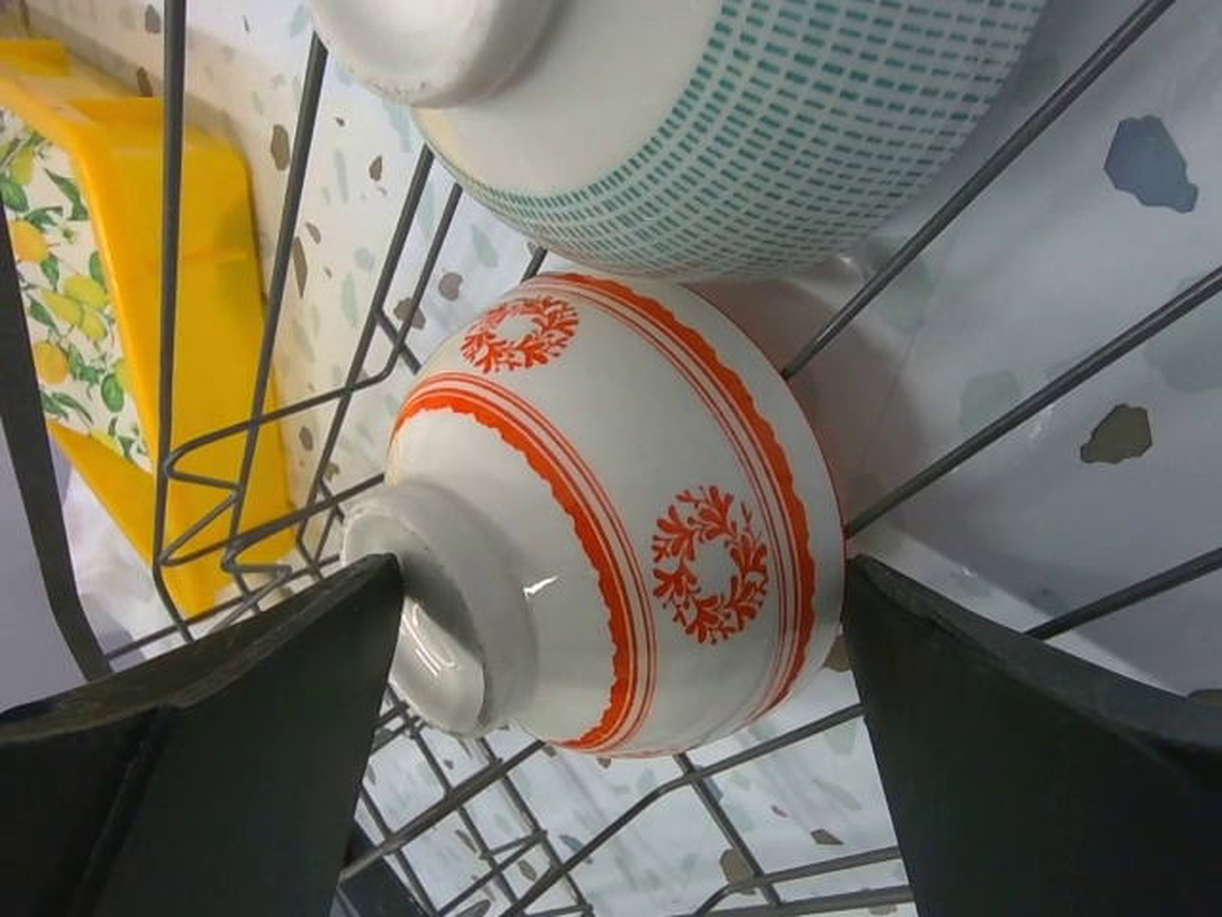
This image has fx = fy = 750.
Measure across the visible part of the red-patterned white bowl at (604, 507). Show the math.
Physical size: about 8.6 cm
Opposite edges: (382, 490), (841, 543)
Size in the image = sqrt((841 - 382)^2 + (543 - 490)^2) = 462 px
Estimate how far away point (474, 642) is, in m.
0.126
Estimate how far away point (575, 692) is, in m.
0.130
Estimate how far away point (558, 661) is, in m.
0.128
